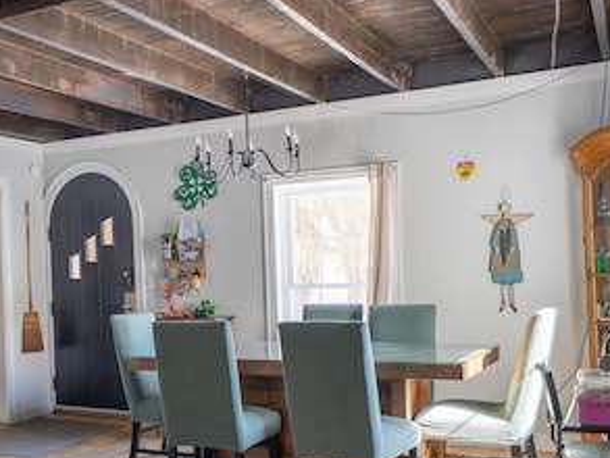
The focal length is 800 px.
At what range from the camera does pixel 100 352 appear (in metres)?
6.41

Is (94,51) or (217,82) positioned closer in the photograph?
(94,51)

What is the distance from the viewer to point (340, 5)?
4193 mm

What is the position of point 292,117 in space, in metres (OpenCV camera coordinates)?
(-0.11, -0.79, 5.87)

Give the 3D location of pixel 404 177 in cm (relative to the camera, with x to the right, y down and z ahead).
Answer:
(64, -33, 558)

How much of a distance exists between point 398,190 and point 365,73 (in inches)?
32.0

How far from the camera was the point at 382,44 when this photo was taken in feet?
16.3

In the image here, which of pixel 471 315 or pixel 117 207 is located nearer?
pixel 471 315

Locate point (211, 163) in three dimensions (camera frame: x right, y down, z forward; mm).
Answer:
(-722, -498, 6111)

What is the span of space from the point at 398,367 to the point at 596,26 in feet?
6.76

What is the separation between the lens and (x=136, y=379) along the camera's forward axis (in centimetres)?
456

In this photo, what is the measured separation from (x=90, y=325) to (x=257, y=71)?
2.90 m

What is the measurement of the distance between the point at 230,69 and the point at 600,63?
220 centimetres

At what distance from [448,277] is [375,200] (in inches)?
27.3

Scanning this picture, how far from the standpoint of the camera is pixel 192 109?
616cm

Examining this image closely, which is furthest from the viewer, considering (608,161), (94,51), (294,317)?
(294,317)

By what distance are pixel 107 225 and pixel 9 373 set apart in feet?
4.76

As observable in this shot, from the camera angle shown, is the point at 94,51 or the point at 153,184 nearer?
the point at 94,51

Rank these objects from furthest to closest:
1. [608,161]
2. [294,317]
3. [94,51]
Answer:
[294,317], [608,161], [94,51]

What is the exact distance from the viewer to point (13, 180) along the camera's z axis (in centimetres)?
637

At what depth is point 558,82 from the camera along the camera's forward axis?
5251 mm

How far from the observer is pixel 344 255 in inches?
231

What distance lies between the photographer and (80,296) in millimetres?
6504
